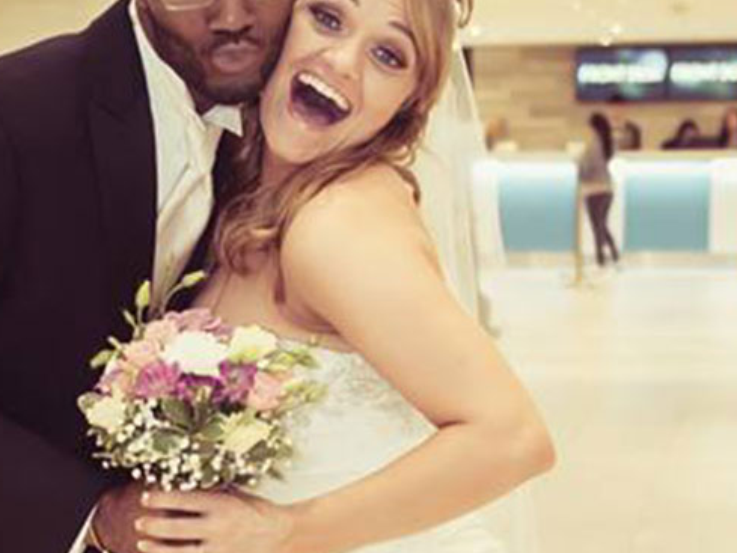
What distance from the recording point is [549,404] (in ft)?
35.4

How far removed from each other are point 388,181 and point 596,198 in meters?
18.2

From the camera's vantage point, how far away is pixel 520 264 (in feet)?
71.0

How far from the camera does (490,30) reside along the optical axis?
66.3 feet

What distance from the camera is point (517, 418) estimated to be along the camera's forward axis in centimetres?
203

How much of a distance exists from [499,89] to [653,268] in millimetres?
4744

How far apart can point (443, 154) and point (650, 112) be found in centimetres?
2221

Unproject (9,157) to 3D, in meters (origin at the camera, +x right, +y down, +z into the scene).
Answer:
(-0.39, -0.13, 1.84)

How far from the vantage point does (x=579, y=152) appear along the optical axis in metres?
20.6

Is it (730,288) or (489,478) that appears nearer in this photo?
(489,478)

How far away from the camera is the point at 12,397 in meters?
1.96

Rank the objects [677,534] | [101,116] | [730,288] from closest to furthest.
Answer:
1. [101,116]
2. [677,534]
3. [730,288]

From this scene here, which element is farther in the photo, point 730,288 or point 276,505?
point 730,288

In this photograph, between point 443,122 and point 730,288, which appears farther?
point 730,288

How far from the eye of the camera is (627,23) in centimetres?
1898

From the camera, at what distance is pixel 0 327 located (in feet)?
6.26

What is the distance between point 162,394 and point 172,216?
0.95 feet

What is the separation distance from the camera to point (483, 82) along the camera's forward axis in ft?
81.9

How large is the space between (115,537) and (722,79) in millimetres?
23116

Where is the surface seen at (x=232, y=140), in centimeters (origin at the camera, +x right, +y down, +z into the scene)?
(-18, -18, 226)

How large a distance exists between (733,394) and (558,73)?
46.3ft

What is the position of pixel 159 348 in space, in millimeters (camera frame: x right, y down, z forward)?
(-234, 81, 1905)

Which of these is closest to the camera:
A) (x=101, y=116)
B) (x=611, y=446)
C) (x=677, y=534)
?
(x=101, y=116)
